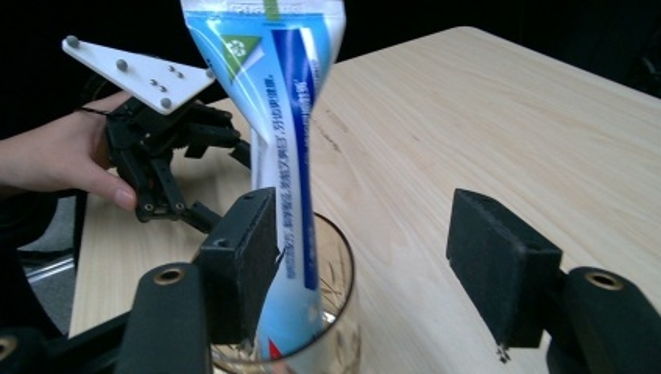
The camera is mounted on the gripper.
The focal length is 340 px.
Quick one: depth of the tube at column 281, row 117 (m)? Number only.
0.121
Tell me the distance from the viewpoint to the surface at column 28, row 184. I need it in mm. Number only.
268
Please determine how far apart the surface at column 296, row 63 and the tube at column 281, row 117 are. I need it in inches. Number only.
0.8
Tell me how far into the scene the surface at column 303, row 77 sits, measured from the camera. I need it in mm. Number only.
121
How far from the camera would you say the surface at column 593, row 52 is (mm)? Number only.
1124
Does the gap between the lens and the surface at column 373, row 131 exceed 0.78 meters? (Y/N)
N
